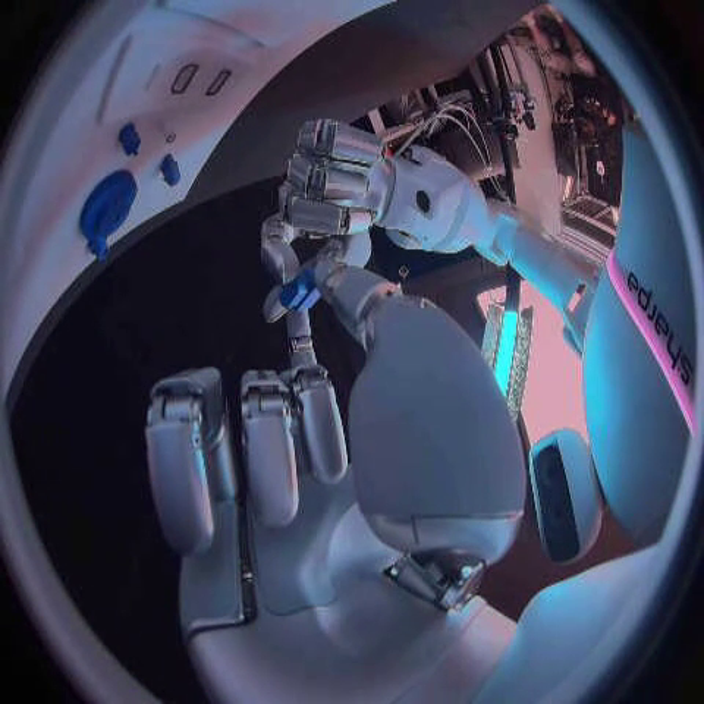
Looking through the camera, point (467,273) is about 2.1 meters away.
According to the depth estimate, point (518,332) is 0.4 meters from the camera.
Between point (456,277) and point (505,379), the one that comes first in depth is point (505,379).
